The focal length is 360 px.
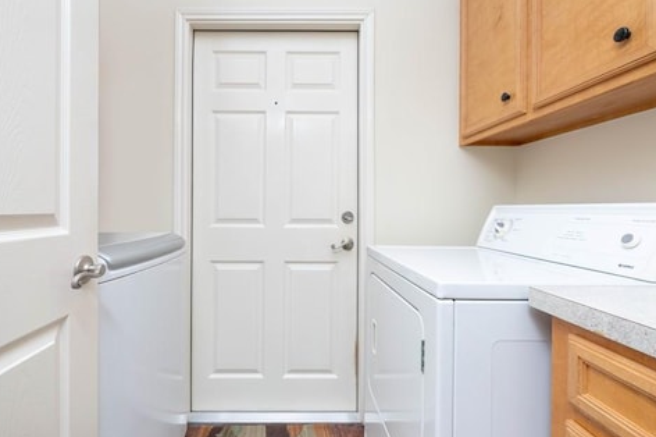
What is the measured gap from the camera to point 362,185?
1.86 meters

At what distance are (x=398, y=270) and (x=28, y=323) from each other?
91 centimetres

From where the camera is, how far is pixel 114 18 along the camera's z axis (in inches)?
71.2

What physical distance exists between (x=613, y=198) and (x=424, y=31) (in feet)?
3.81

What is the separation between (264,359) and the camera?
6.36 ft

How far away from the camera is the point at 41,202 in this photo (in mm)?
707

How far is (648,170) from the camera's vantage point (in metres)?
1.16

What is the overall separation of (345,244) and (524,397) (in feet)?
3.81

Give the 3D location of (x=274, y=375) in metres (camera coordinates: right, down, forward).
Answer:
(-0.27, 0.81, 1.95)

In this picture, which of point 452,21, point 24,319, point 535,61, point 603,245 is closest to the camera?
point 24,319

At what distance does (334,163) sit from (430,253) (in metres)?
0.74

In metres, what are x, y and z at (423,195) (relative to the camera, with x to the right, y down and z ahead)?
(0.50, -0.12, 1.87)

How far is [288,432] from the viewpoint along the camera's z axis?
5.99 ft

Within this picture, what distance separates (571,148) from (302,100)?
1.26 m

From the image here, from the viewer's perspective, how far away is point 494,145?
73.1 inches

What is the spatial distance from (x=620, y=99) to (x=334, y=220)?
1.26 metres

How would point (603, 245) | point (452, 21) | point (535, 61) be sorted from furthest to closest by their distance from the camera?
point (452, 21) > point (535, 61) > point (603, 245)

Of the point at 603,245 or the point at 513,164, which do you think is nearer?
the point at 603,245

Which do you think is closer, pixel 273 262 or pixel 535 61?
pixel 535 61

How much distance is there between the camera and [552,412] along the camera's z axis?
775 millimetres

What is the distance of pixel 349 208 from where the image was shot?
1923 mm

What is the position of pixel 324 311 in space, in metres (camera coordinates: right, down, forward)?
(-0.01, 0.48, 1.94)

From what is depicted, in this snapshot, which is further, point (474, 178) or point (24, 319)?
point (474, 178)
